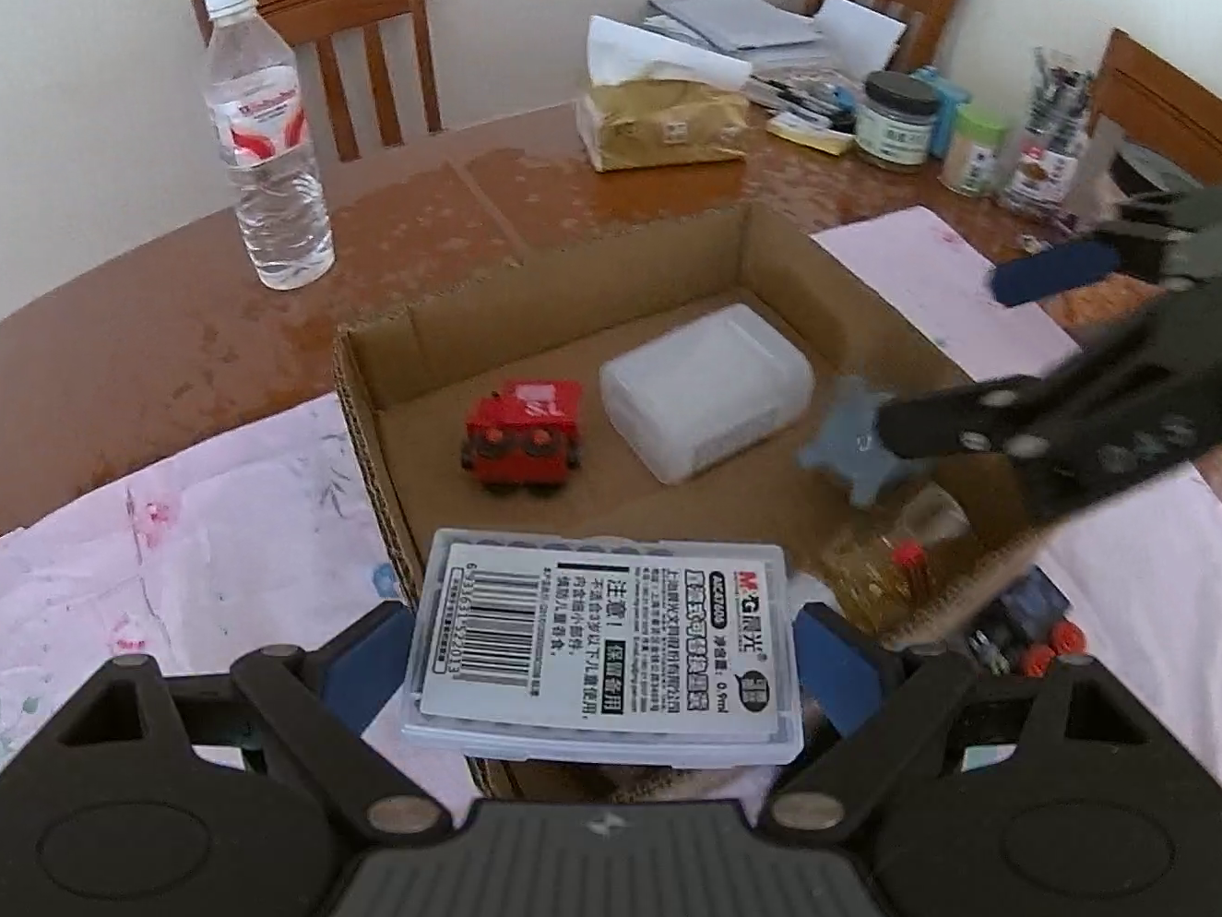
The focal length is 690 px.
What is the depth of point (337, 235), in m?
0.49
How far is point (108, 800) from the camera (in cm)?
5.0
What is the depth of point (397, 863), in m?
0.05
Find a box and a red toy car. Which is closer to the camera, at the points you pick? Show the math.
Box: pixel (559, 314), depth ≈ 36.9 cm
Red toy car: pixel (518, 431), depth ≈ 30.7 cm
Comparison: 30.7 < 36.9
Answer: red toy car
